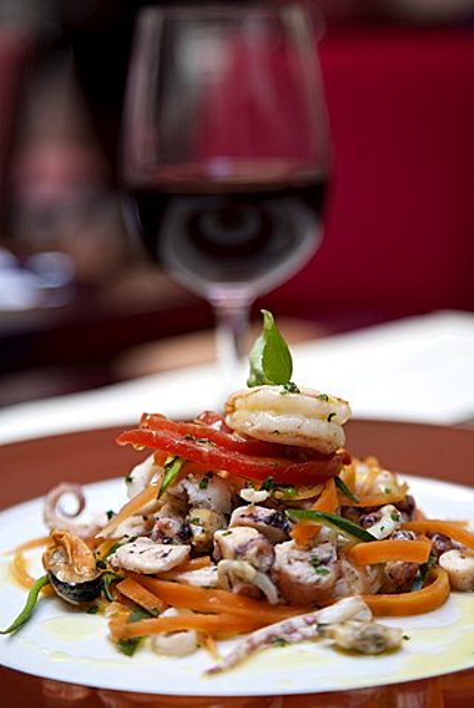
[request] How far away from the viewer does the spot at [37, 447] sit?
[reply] 84.8 cm
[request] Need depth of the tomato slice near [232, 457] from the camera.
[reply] 68.7 cm
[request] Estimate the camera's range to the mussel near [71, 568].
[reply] 67.3 cm
